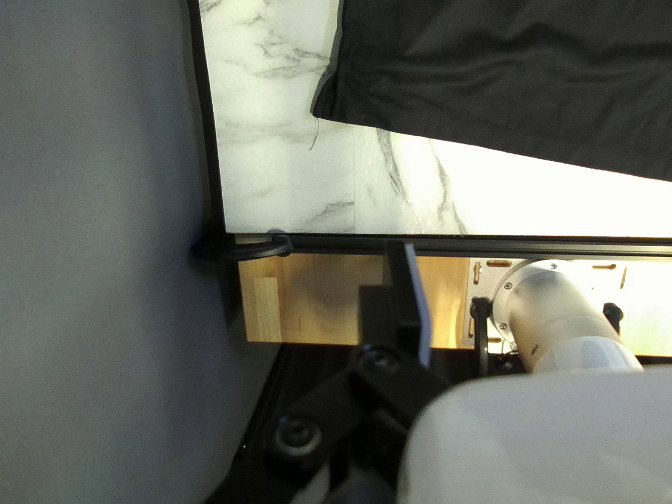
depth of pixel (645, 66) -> That's 20.3 inches.
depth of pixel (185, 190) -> That's 22.9 inches.
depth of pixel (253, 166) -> That's 23.7 inches.
